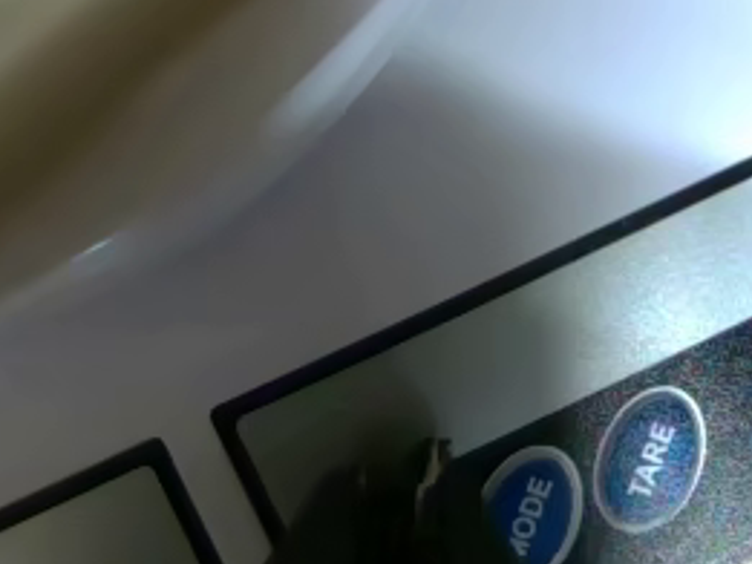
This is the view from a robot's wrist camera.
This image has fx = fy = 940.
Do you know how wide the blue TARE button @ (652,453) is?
1.1 centimeters
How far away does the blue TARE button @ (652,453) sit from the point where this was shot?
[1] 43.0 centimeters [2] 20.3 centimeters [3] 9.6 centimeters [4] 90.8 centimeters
[3]
